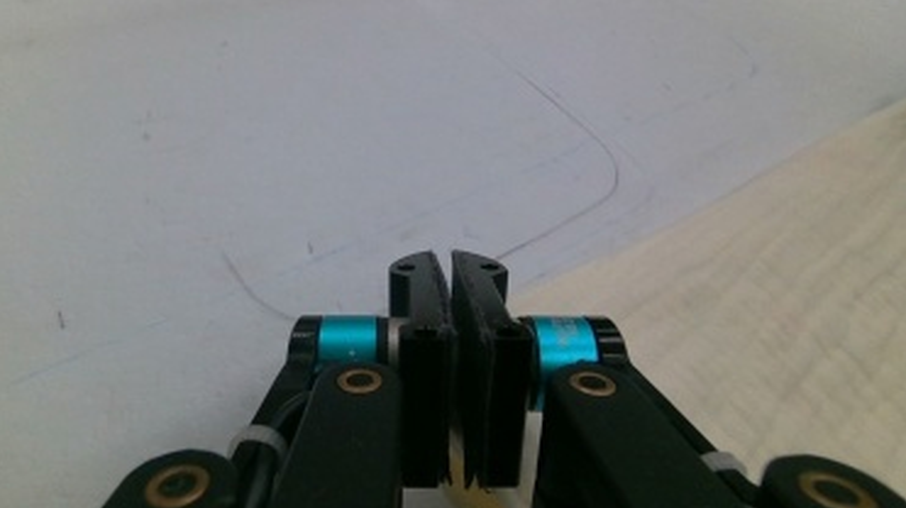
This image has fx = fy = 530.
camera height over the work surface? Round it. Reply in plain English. The camera is 12 centimeters above the work surface.
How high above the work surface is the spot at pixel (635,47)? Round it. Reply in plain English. Relative to the work surface, the height of the spot at pixel (635,47) is 0 centimeters.
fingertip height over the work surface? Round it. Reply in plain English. The fingertips are 3 centimeters off the work surface.
